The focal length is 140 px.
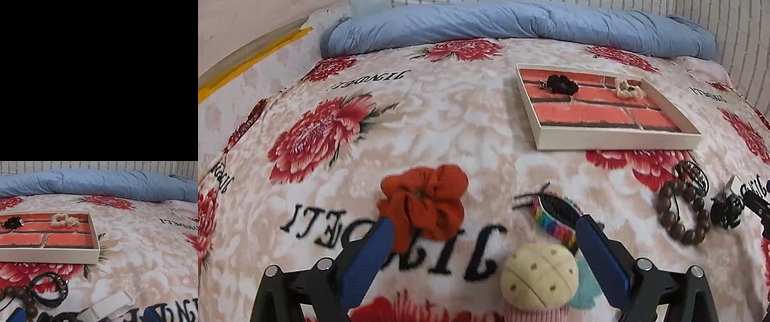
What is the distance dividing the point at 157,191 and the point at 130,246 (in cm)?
66.2

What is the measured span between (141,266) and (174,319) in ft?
0.434

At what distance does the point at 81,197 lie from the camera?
788mm

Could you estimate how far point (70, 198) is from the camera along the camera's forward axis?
0.722 meters

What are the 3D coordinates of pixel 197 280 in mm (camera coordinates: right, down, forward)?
(229, 77, 266)

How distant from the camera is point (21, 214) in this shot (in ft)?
1.414

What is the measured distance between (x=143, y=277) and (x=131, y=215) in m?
0.364

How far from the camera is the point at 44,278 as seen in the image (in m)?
0.231

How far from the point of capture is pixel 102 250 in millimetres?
334

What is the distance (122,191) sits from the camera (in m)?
0.832

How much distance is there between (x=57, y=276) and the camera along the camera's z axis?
22.3cm

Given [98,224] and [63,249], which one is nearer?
[63,249]

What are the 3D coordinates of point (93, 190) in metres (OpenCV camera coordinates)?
(-0.026, -0.301, 0.819)

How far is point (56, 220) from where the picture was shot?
411 millimetres

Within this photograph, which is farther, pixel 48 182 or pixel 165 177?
pixel 165 177

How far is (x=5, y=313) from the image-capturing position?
154mm

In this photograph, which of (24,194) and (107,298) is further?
(24,194)

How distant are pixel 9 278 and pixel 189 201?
1076 mm

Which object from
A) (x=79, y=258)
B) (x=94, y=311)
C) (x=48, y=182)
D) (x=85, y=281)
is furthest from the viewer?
(x=48, y=182)

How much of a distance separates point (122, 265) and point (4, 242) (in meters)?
0.295

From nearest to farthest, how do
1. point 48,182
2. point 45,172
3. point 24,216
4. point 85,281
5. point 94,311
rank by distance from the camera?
1. point 94,311
2. point 85,281
3. point 24,216
4. point 48,182
5. point 45,172

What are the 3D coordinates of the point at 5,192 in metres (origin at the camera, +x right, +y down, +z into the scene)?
(-0.563, -0.331, 0.725)

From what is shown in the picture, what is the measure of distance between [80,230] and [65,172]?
0.638 metres
